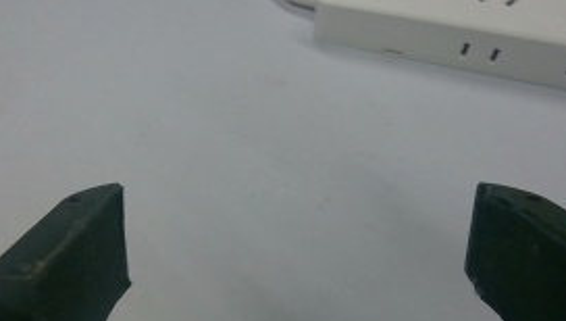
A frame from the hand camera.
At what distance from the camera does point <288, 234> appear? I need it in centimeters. I'd say 18 centimeters.
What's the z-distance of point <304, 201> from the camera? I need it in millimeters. I'd say 184 millimeters.
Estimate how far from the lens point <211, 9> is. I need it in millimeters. Looks like 248 millimeters.
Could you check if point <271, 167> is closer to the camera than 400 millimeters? yep
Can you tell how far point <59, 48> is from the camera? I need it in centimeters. 24 centimeters or so.
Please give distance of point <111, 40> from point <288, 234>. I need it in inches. They're about 6 inches apart.
